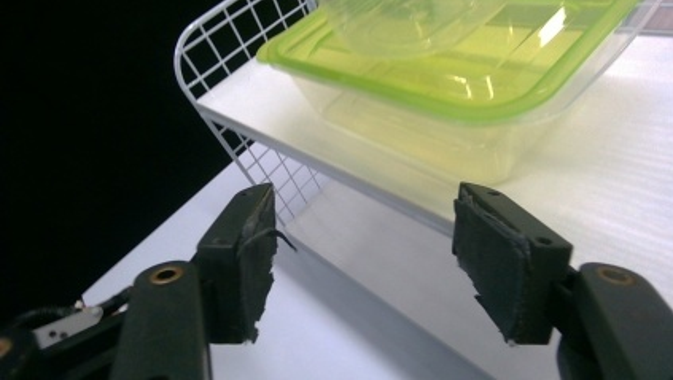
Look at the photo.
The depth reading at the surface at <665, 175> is 127 mm.
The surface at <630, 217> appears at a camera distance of 121 mm.
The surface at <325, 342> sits 331 mm from the camera.
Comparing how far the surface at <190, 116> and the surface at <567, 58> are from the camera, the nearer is the surface at <567, 58>.
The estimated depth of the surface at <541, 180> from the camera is 140 mm.
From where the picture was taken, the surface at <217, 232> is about 76 mm away.
